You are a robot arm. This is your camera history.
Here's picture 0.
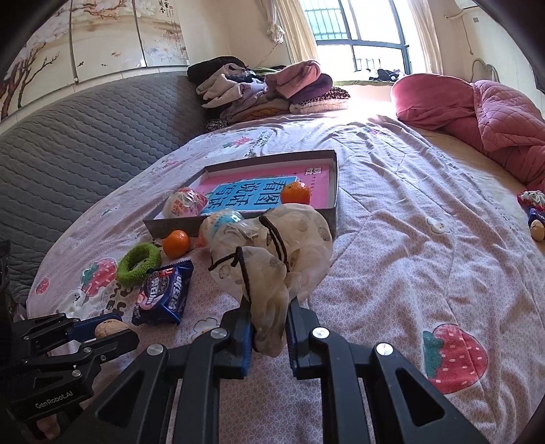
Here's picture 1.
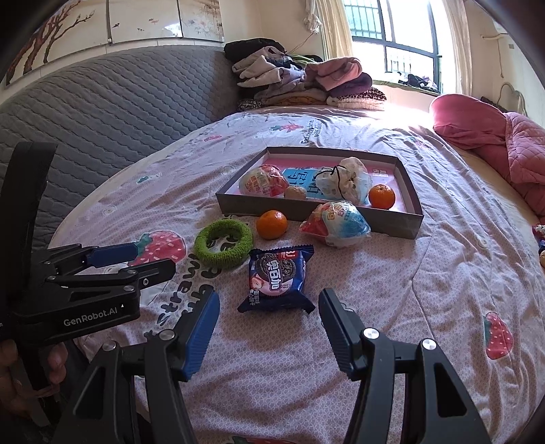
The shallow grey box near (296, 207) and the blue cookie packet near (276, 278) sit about 11.8 cm from each other.
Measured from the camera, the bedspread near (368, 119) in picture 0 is 61.4 cm away.
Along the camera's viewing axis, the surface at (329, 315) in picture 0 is 14.9 cm out.
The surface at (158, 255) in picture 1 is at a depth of 25.4 cm.
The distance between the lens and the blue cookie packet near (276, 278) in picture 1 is 18.5 cm.
